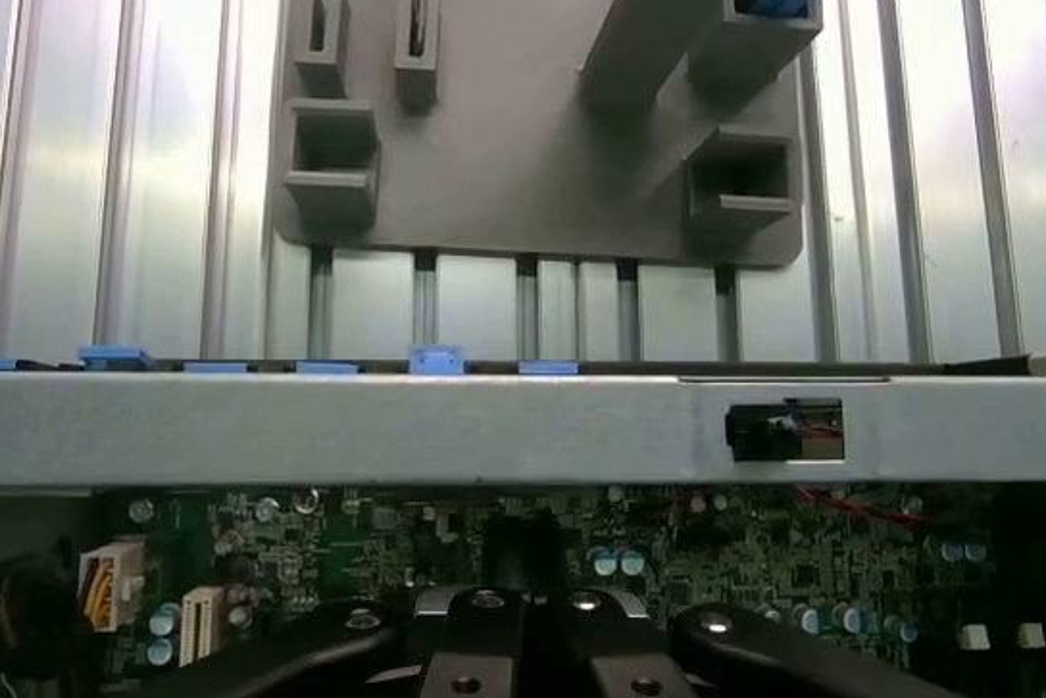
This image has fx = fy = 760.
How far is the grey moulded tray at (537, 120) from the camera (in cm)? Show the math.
Actual span ≈ 19.4 cm
Edges: (289, 39), (797, 52)
Span in the image = √((797 - 289)² + (52 - 39)²) = 508 px
Depth = focal length · actual span / span in the image = 760 · 19.4 / 508 = 29.0 cm
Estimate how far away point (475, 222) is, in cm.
29.5
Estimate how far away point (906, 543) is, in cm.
27.1
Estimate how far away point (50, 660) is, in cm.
19.5
